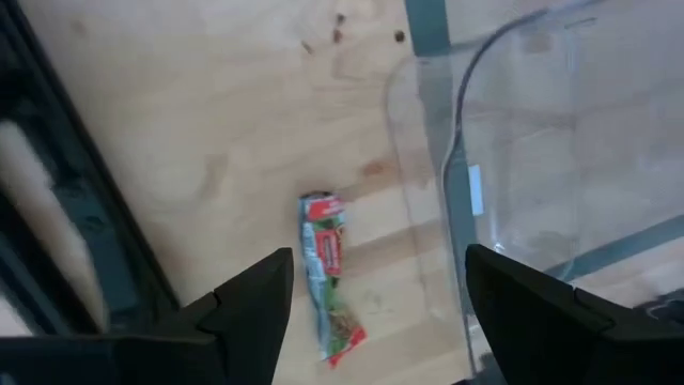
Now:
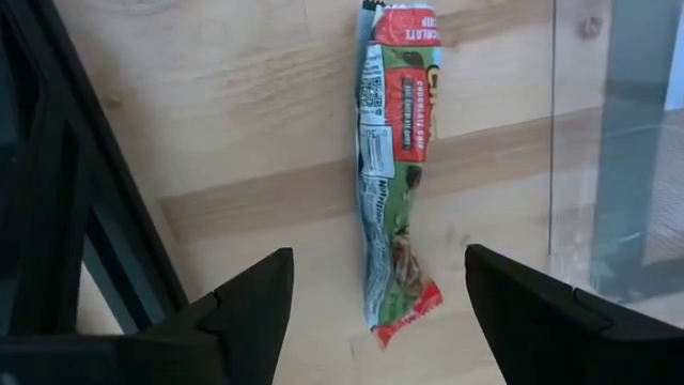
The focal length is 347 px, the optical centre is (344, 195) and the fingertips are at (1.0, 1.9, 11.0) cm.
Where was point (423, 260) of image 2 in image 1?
[352, 314]
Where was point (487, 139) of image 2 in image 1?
[379, 243]
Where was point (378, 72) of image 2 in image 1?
[310, 233]
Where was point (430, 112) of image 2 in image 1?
[340, 248]
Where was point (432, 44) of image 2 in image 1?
[337, 212]
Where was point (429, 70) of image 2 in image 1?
[337, 227]
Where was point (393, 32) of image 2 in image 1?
[315, 213]
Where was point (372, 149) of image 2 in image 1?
[312, 267]
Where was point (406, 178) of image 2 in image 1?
[333, 280]
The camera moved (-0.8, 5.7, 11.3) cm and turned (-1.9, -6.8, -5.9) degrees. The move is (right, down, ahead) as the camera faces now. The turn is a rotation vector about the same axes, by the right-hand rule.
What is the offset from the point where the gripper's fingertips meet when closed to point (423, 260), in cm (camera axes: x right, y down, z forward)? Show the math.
Same point in image 1: (352, 314)
Lens distortion: small
Corrected for the turn = (352, 314) rotated by (1.9, 6.8, 5.9) degrees = (381, 304)
Disparity in y = 304 - 260 = 44 px
Pixels from centre = 304 - 195 = 109 px
Depth = (focal length * move down - pixels from centre * move ahead) / disparity = (347 * 5.7 - 109 * 11.3) / 44 = (1977.9 - 1231.7) / 44 = 746.2 / 44 = 17.0 cm
Right of the camera = (x - centre x) * depth / focal length = (423 - 344) * 17.0 / 347 = 3.9 cm
Down from the camera = (y - centre y) * depth / focal length = (260 - 195) * 17.0 / 347 = 3.2 cm
Offset = (right, down, depth) - fingertips = (3.9, 3.2, 17.0) - (1.0, 1.9, 11.0) = (2.9, 1.3, 6.0) cm
Between the fingers? no
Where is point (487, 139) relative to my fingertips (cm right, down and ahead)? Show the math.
Same point in image 1: (379, 243)
Lens distortion: small
Corrected for the turn = (379, 243) rotated by (1.9, 6.8, 5.9) degrees = (416, 238)
Disparity in y = 238 - 139 = 99 px
Pixels from centre = 238 - 195 = 43 px
Depth = (focal length * move down - pixels from centre * move ahead) / disparity = (347 * 5.7 - 43 * 11.3) / 99 = (1977.9 - 485.9) / 99 = 1492 / 99 = 15.1 cm
Right of the camera = (x - centre x) * depth / focal length = (487 - 344) * 15.1 / 347 = 6.2 cm
Down from the camera = (y - centre y) * depth / focal length = (139 - 195) * 15.1 / 347 = -2.4 cm
Offset = (right, down, depth) - fingertips = (6.2, -2.4, 15.1) - (1.0, 1.9, 11.0) = (5.2, -4.3, 4.1) cm
Between the fingers? no
